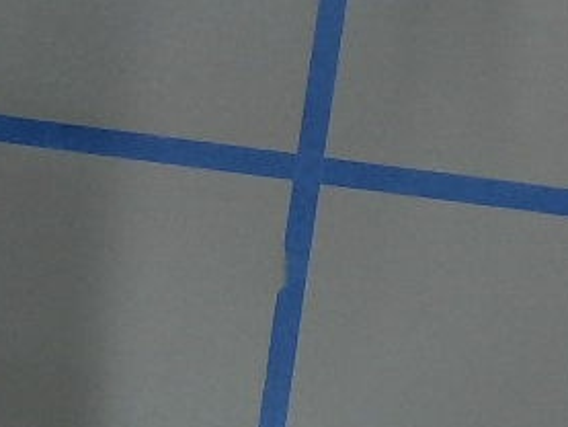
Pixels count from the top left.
From point 54,278, how far is point 497,7 in m?
0.188 m
From point 368,189, how far is point 175,31 in m?
0.091 m
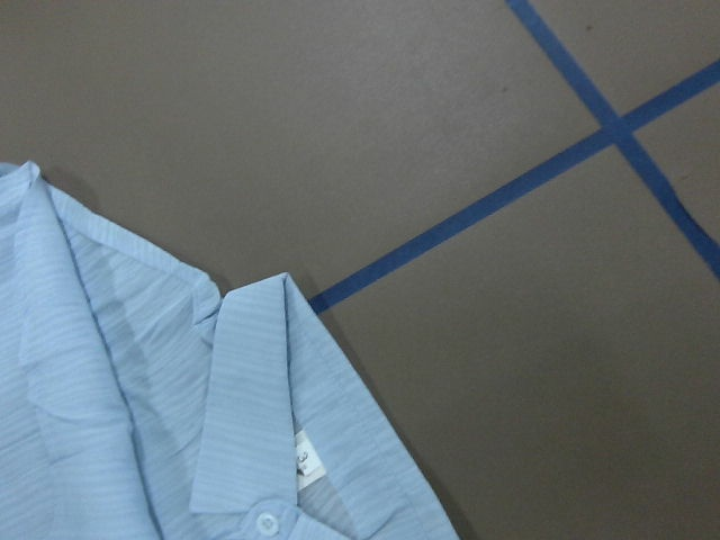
From point 414,165, how far is point 354,161 in m?
0.034 m
From point 264,88, how far is point 52,162 in m?
0.156 m
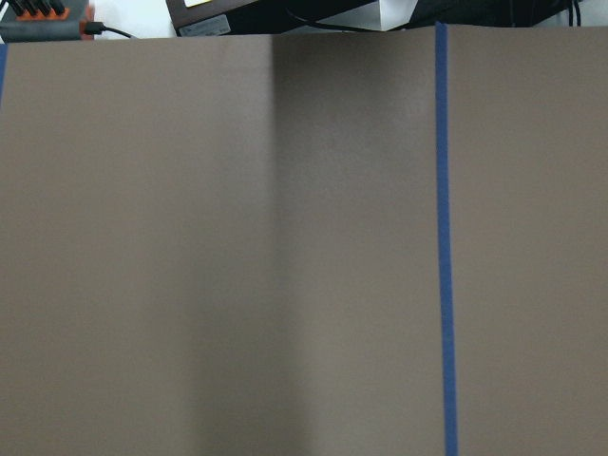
From point 511,398, how far is point 141,399 in m?
0.295 m
From point 218,393, how far is point 154,99 in m?
0.260 m
